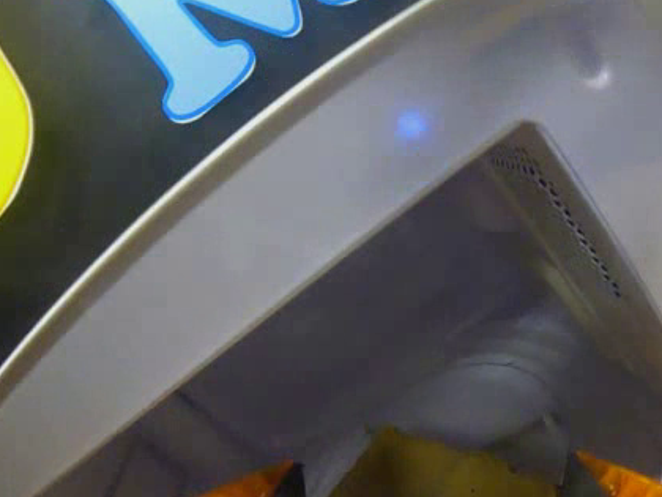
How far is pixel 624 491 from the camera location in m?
0.104

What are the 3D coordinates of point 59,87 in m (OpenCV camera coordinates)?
(-0.318, -0.205, 0.503)

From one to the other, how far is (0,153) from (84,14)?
20.3 cm

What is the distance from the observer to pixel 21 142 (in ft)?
1.685

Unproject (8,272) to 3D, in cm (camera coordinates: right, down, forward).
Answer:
(-39.5, 2.8, 53.7)

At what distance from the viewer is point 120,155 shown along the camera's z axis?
0.520 m

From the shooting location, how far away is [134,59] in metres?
0.499

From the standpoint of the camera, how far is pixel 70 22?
0.488 m

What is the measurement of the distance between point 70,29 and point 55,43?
24 mm

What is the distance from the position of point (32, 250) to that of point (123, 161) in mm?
166

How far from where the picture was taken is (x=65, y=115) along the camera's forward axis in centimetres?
51.0

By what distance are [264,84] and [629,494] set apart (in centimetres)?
50.6

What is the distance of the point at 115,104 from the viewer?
0.509 metres

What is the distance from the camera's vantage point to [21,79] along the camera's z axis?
50.0 centimetres

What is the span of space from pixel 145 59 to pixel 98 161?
0.134 meters

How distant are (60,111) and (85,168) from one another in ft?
0.275

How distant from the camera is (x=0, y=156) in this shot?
51.5 centimetres

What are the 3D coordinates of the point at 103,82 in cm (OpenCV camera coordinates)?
(-25.8, -20.5, 50.4)
